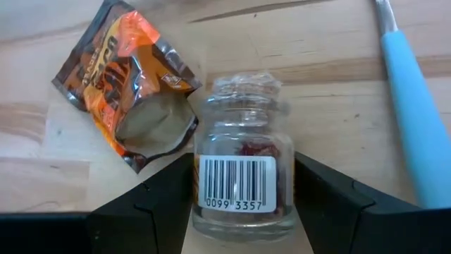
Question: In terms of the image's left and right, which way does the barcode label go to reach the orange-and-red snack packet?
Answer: left

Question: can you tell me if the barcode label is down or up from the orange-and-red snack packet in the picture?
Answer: down

